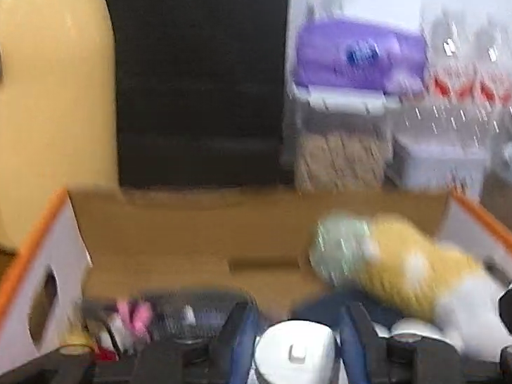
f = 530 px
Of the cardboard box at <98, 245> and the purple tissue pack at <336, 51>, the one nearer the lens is the cardboard box.
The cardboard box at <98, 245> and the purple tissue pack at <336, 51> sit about 29.6 cm from each other.
